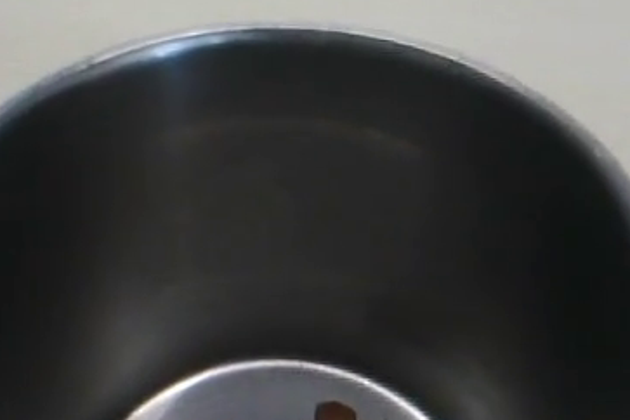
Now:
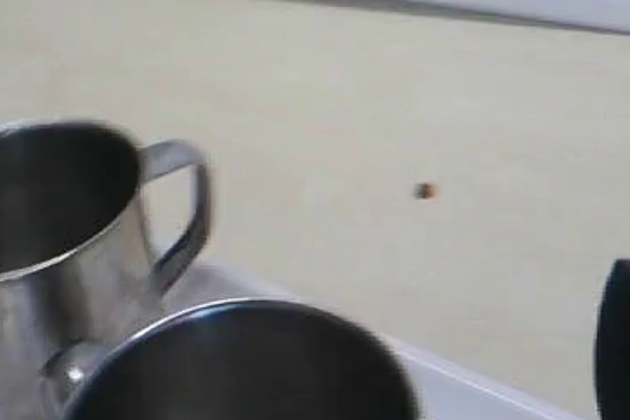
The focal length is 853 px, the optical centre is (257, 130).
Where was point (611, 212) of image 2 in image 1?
hidden
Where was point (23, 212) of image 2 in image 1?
out of view
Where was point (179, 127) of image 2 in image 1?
out of view
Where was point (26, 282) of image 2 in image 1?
out of view
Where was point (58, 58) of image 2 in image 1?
out of view
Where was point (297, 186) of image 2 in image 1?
out of view
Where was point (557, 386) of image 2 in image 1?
out of view
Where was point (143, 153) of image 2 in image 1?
out of view
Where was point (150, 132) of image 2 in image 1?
out of view
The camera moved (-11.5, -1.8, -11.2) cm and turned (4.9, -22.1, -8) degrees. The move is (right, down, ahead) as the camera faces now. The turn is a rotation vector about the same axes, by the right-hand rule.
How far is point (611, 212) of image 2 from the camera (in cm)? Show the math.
In image 1: hidden, so can't triangulate
Depth by eye ≈ 35.5 cm
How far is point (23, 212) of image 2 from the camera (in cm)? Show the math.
In image 1: out of view, so can't triangulate
Depth by eye ≈ 31.1 cm
